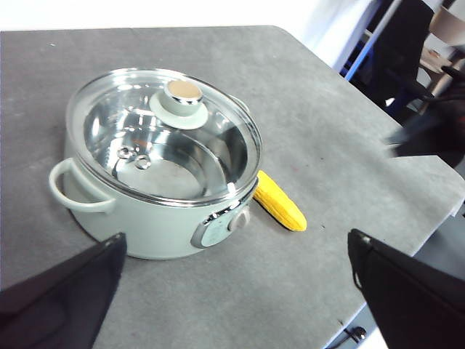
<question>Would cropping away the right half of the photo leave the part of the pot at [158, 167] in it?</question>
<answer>Yes.</answer>
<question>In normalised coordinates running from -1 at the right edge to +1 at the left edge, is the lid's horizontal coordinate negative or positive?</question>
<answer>Positive.</answer>
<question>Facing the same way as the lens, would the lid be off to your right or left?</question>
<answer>Left.</answer>
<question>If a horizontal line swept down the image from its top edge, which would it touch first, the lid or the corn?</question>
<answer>The lid.</answer>
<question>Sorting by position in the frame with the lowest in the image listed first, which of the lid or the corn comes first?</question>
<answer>The corn.</answer>
